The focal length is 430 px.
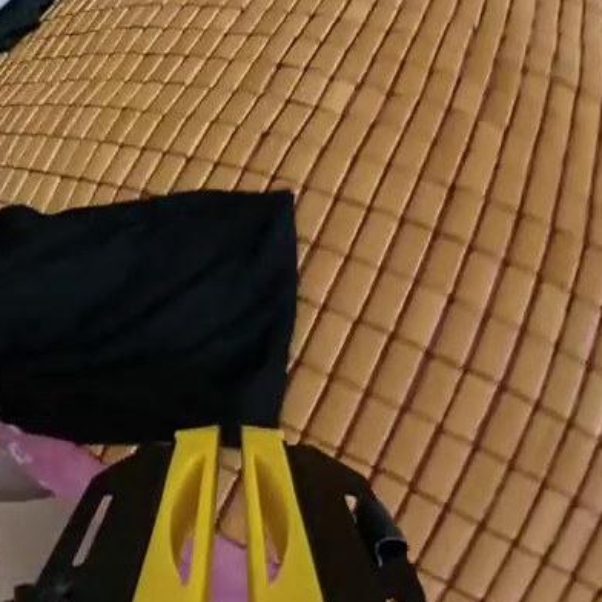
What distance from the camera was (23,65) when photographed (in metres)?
0.47

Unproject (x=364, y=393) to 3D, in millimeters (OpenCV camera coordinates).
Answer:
(41, 56, 267)

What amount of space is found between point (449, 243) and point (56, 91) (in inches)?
17.14

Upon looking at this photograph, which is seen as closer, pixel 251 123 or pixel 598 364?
pixel 598 364

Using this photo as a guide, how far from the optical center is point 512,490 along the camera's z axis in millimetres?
234

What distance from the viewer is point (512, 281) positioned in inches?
11.07

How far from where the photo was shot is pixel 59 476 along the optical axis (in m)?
0.29

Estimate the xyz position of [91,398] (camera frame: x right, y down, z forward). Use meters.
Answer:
(-0.150, 0.065, 0.280)

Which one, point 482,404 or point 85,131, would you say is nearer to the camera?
point 482,404

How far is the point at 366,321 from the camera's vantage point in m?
0.28

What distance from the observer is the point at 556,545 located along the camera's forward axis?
0.22 metres

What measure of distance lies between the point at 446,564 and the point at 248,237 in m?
0.25

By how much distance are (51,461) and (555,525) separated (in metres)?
0.37

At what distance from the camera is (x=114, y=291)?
11.99 inches

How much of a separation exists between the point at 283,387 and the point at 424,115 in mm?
244

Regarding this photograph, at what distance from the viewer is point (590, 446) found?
0.774 ft

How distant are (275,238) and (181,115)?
0.537 ft

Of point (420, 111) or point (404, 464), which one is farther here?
point (420, 111)

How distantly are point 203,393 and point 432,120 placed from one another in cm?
27.4

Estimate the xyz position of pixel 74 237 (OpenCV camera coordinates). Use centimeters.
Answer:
(-17.8, -6.0, 32.3)

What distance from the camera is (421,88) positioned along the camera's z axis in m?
0.35
